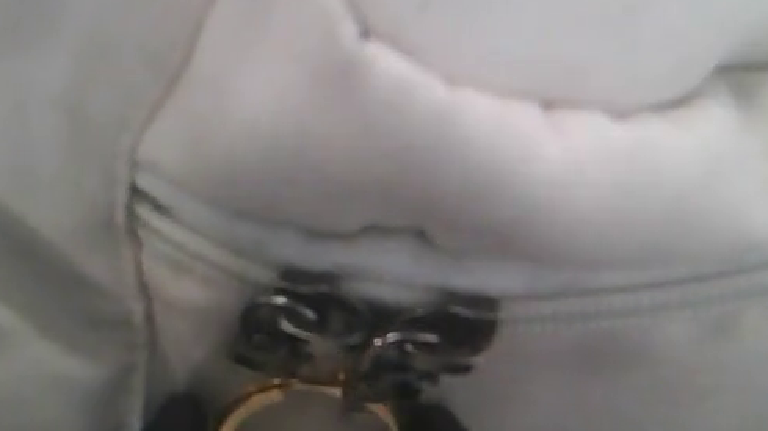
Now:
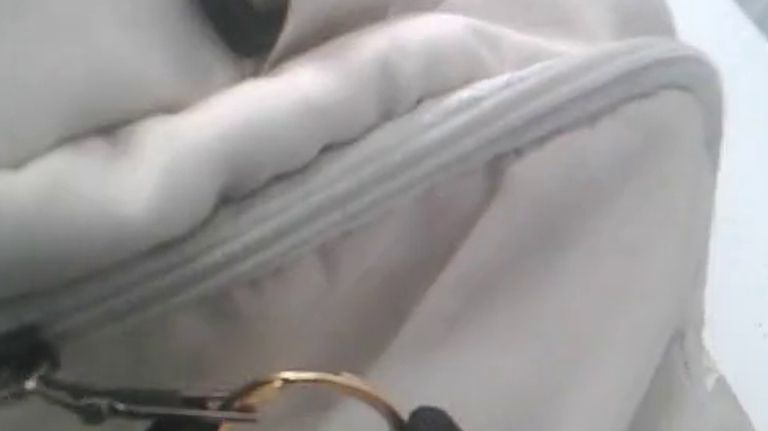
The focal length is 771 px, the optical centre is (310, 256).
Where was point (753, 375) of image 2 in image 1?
out of view
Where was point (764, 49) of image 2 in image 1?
out of view
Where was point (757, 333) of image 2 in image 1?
out of view
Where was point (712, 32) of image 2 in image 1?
out of view
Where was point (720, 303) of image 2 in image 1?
out of view
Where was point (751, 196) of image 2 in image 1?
out of view
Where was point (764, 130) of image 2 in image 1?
out of view
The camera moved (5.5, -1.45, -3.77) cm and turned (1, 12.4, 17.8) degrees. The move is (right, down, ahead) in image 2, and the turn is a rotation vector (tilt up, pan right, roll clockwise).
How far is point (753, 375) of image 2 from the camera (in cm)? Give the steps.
In image 1: out of view, so can't triangulate
Depth by eye ~ 32.1 cm
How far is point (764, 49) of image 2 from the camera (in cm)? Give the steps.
In image 1: out of view, so can't triangulate
Depth by eye ~ 40.8 cm
